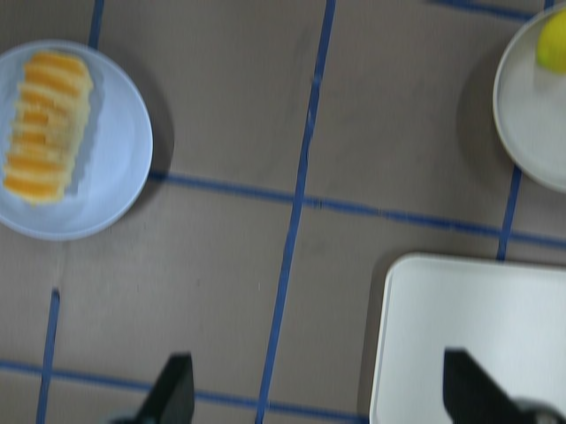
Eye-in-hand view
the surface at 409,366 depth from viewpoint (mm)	465
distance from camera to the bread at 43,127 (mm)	395
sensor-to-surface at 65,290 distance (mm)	452
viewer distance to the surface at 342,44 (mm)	442
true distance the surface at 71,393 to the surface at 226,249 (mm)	240
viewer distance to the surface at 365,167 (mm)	452
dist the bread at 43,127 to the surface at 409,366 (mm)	458
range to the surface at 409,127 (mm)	450
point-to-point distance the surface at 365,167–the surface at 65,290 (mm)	357
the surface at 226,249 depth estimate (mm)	454
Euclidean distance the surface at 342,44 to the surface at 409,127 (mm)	116
